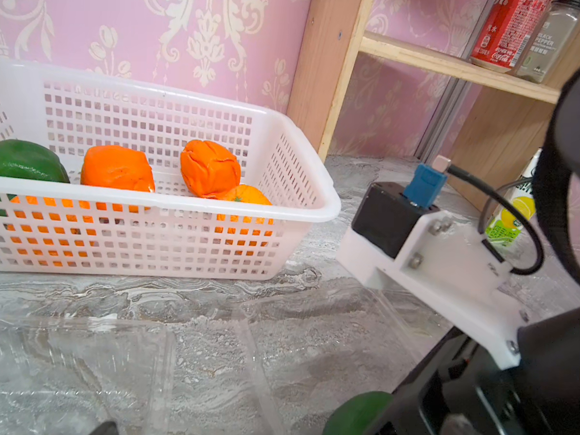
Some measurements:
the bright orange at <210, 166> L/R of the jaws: left
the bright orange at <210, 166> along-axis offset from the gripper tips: 325 mm
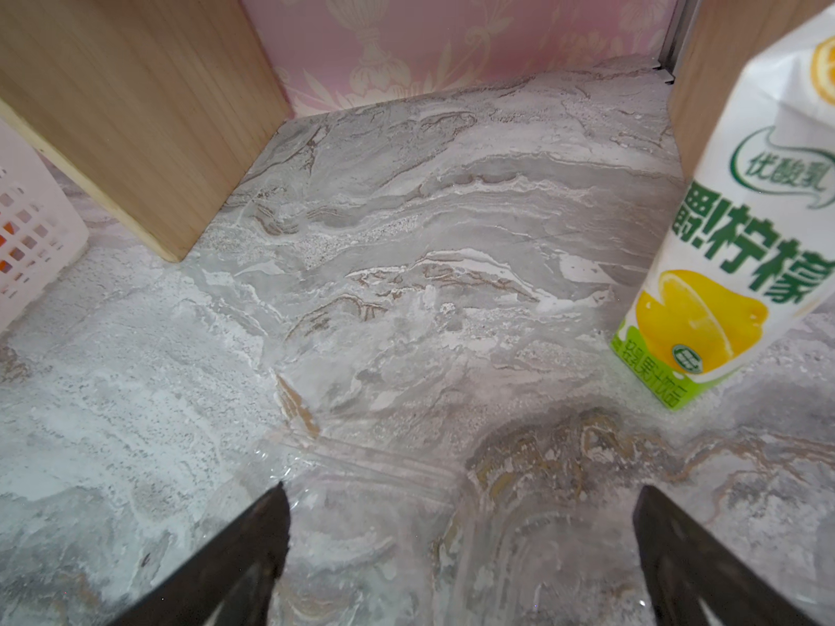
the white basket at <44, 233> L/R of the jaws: left
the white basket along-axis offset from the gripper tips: 186 mm
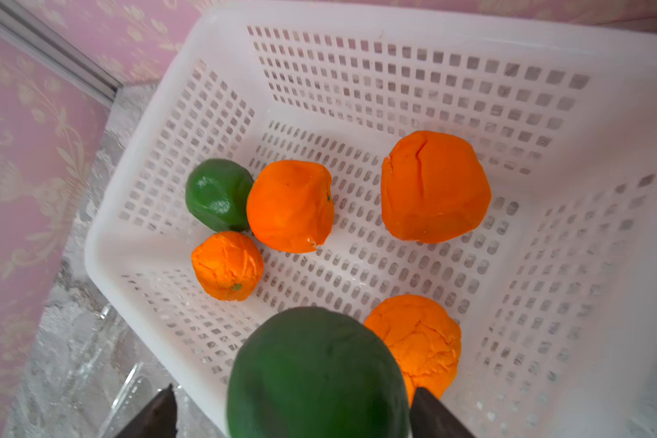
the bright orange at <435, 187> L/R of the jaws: right
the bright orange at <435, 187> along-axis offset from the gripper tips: 127 mm
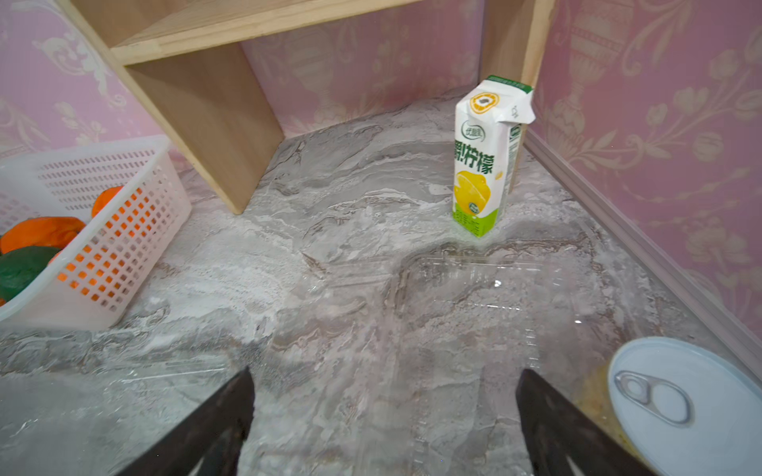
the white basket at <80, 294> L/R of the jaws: left
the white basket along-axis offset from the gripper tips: 156 mm
